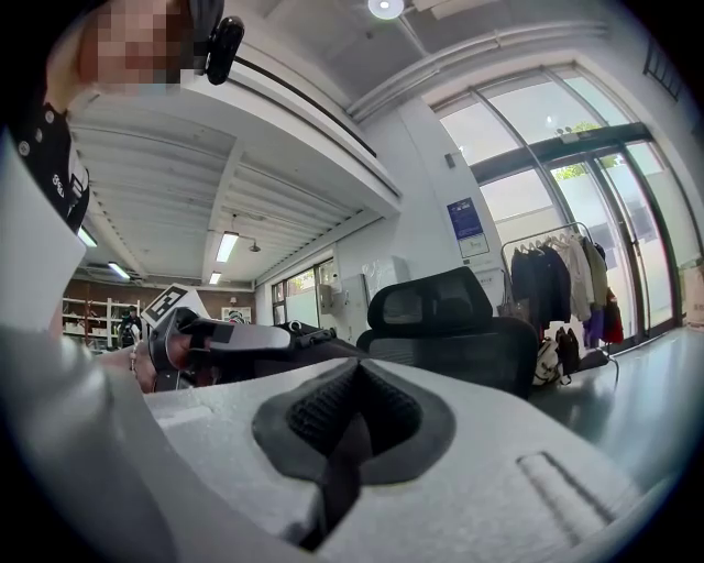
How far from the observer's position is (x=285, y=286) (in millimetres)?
4774

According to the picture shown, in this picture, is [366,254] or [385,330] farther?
[366,254]

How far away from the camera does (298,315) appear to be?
4136 millimetres

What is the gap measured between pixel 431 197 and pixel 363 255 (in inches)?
50.25

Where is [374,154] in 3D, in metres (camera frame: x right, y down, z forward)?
(0.294, -2.054, 2.462)

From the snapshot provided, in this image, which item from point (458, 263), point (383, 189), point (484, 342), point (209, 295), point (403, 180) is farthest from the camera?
point (209, 295)

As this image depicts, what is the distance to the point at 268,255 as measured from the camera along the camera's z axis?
3.753 metres

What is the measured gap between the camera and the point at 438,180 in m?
1.857

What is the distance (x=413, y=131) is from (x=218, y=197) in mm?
2897

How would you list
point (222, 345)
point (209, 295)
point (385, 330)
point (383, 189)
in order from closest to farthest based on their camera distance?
point (222, 345) → point (385, 330) → point (383, 189) → point (209, 295)

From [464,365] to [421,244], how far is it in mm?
1823

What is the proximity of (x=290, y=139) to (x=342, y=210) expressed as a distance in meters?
1.494

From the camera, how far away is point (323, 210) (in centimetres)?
239.2

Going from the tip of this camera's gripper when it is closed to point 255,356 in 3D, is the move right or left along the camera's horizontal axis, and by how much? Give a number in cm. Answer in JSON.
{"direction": "left", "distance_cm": 8.3}

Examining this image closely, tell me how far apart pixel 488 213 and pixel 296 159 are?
6.487ft

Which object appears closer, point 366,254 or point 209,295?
point 366,254

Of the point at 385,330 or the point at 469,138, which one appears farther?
the point at 469,138

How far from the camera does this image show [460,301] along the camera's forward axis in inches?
15.15

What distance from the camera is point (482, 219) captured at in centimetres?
151.1

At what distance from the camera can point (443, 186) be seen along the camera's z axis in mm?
1808

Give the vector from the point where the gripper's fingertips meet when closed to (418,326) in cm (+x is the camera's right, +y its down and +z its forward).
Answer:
(18.7, 9.5, 35.5)

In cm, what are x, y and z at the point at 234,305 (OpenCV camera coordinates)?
(-401.3, 97.0, 473.1)

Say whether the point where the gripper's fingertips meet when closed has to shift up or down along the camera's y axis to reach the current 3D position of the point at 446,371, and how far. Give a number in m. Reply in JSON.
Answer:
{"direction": "down", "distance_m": 0.193}

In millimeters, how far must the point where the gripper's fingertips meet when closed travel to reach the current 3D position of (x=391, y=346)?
451

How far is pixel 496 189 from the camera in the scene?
1.666 meters

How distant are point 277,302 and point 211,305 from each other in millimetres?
2141

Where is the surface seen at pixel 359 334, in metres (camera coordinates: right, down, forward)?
(0.024, 0.718, 1.958)
